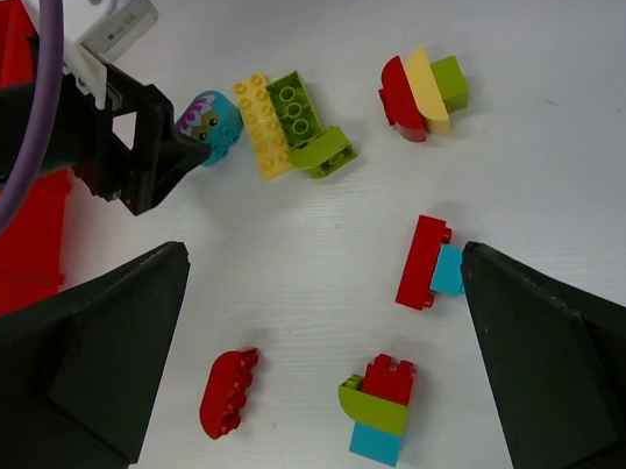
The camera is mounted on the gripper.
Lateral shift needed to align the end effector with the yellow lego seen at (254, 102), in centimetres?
left by 6.1 cm
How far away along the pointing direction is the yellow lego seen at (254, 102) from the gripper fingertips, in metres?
0.236 m
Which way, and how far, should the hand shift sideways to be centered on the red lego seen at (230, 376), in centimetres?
left by 6.6 cm
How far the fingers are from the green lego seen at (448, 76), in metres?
0.233 m
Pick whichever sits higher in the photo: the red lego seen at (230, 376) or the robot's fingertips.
the robot's fingertips
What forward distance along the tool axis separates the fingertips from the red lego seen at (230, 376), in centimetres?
3.1 cm
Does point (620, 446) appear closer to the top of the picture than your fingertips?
no
